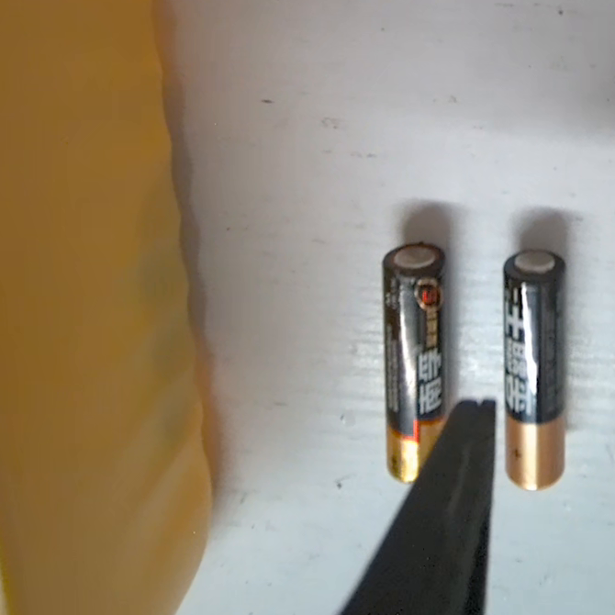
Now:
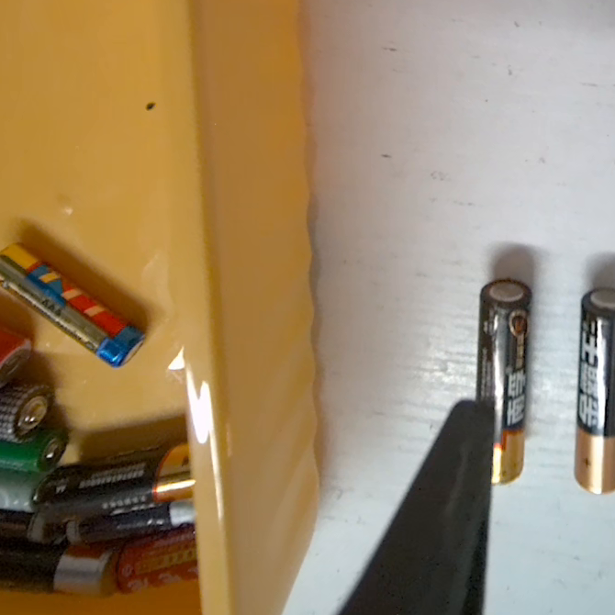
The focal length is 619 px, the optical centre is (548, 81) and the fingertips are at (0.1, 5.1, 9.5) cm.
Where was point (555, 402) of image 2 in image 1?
[484, 385]
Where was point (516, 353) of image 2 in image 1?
[426, 330]
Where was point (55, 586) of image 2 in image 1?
out of view
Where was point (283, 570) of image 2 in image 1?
[157, 587]
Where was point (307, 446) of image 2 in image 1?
[185, 448]
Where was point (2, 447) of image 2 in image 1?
out of view
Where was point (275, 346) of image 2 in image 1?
[109, 344]
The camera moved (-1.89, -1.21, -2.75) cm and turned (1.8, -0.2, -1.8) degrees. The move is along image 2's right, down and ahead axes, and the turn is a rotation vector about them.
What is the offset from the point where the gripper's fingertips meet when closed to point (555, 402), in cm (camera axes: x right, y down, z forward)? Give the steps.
Match in image 1: (484, 385)
Lens distortion: small
With the camera's turn undone = (484, 385) rotated by (-1.8, 0.2, 1.8) degrees = (475, 407)
Disparity in x = 475 - 555 = -80 px
Pixels from centre = 475 - 548 = -73 px
Depth = (focal length * move right - pixels from centre * move ahead) / disparity = (619 * (-1.89) - (-73) * (-2.75)) / (-80) = (-1169.91 - 200.75) / (-80) = -1370.66 / (-80) = 17.1 cm
Right of the camera ~ 0.2 cm
Down from the camera ~ 8.3 cm
Offset = (right, down, depth) - fingertips = (0.2, 8.3, 17.1) - (0.1, 5.1, 9.5) = (0.1, 3.2, 7.6) cm
Is that point where the fingertips would close? no
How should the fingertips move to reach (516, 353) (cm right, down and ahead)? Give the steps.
Match in image 1: (426, 330)
Lens distortion: small
With the camera's turn undone = (426, 330) rotated by (-1.8, 0.2, 1.8) degrees = (418, 349)
Disparity in x = 418 - 516 = -98 px
Pixels from centre = 418 - 548 = -130 px
Depth = (focal length * move right - pixels from centre * move ahead) / disparity = (619 * (-1.89) - (-130) * (-2.75)) / (-98) = (-1169.91 - 357.5) / (-98) = -1527.41 / (-98) = 15.6 cm
Right of the camera ~ -0.8 cm
Down from the camera ~ 6.4 cm
Offset = (right, down, depth) - fingertips = (-0.8, 6.4, 15.6) - (0.1, 5.1, 9.5) = (-0.9, 1.3, 6.1) cm
Is that point where the fingertips would close? no
